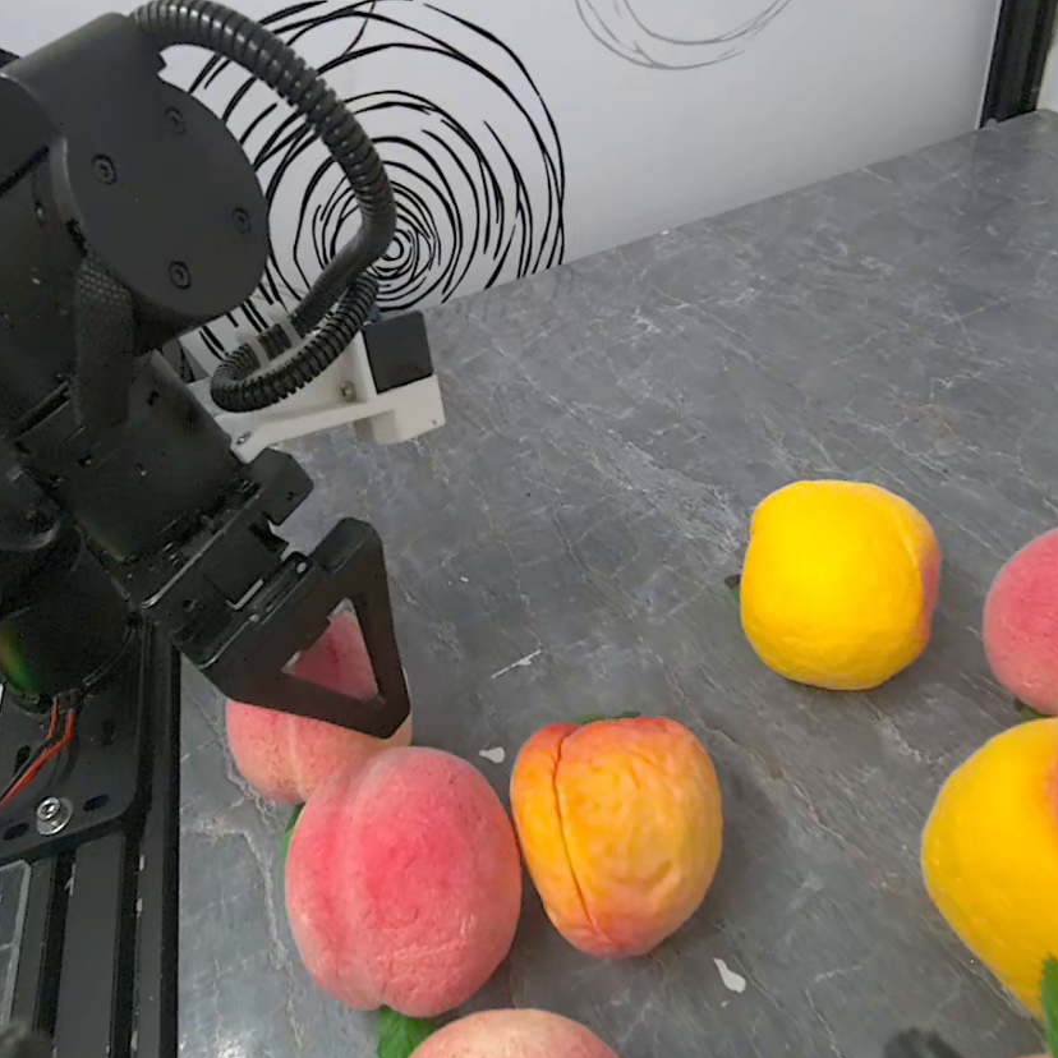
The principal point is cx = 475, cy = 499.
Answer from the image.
Operator: What are the coordinates, in millimeters, of the pink peach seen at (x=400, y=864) in a camera-centered frame with axes x forward, y right, z down?
Robot: (257, -19, 103)
